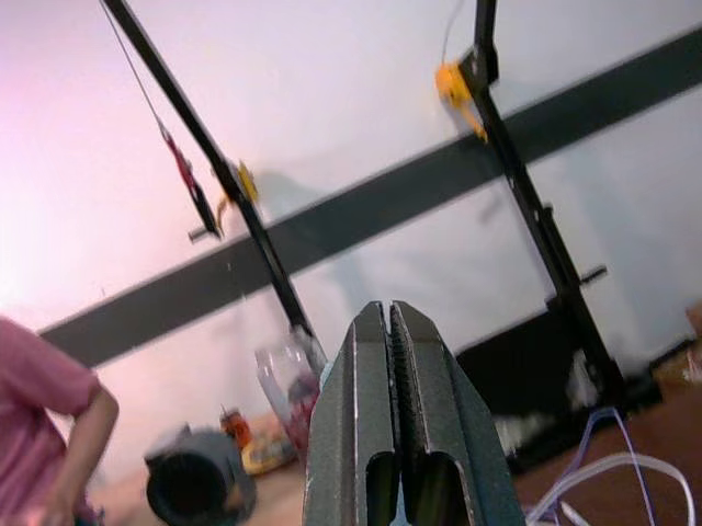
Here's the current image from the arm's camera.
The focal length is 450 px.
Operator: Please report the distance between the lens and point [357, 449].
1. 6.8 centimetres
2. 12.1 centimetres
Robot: 1.
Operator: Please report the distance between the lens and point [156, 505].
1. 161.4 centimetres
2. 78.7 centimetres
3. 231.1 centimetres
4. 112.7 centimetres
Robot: 2.
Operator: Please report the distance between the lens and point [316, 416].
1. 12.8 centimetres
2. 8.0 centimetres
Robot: 2.
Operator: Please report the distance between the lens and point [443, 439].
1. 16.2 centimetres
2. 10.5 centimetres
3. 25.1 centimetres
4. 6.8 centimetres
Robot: 4.
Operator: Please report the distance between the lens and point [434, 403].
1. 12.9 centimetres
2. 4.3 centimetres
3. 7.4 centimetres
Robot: 3.
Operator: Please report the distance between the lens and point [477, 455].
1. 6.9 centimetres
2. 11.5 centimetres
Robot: 1.
